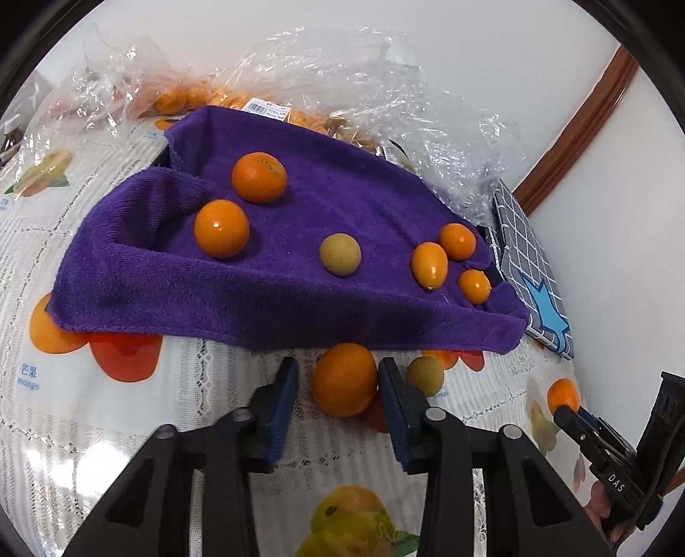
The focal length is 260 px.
- the purple towel located at <278, 296>/the surface at <551, 201> farther from lens: The surface at <551, 201>.
- nearest to cam (the surface at <497, 245>|the surface at <326, 397>): The surface at <326, 397>.
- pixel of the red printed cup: Not in frame.
- the orange located at <345, 379> camera range: 11.0 cm.
- pixel of the blue star: <548, 311>
- the surface at <239, 271> z-depth: 10.2 cm.
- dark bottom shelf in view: N.
